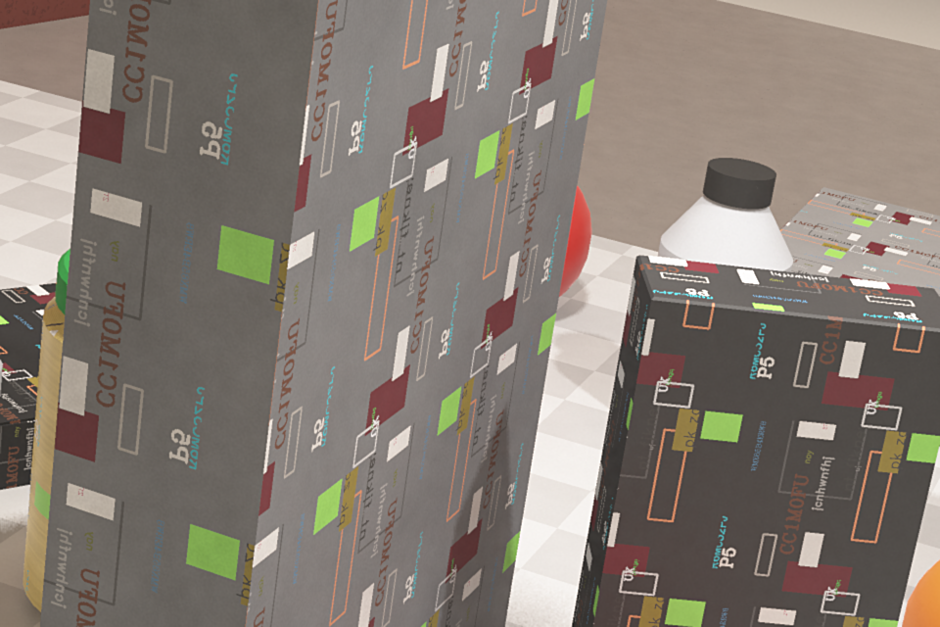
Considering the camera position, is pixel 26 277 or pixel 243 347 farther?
pixel 26 277

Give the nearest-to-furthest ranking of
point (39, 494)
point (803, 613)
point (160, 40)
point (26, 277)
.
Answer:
point (160, 40) < point (803, 613) < point (39, 494) < point (26, 277)

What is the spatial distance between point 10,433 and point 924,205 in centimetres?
344.4

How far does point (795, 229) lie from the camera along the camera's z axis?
1.12m

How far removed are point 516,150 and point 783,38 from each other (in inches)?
182.58

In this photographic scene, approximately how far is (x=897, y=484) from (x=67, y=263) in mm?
280

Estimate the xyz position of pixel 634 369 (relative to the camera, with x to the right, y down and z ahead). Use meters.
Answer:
(0.049, 0.017, 0.677)

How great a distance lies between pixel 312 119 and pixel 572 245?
0.56 metres

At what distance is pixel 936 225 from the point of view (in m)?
1.16

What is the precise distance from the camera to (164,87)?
1.807 ft

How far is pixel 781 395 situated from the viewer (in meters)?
0.67

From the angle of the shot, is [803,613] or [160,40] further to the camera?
[803,613]

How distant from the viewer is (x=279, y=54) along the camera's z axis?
53.6cm

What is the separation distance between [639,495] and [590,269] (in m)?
0.53

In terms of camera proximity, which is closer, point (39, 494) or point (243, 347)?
point (243, 347)

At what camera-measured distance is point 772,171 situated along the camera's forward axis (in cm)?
98.7

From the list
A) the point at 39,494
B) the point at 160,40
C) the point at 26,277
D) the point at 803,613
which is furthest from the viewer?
the point at 26,277

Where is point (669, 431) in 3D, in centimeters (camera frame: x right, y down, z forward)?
(5.9, 3.5, 67.6)

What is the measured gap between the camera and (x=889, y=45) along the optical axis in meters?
5.31

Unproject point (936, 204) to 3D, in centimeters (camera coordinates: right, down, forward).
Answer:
(85.2, -19.9, 417.1)

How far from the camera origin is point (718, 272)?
68.8 centimetres

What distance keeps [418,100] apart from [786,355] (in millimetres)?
144

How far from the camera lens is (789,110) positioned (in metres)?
4.65
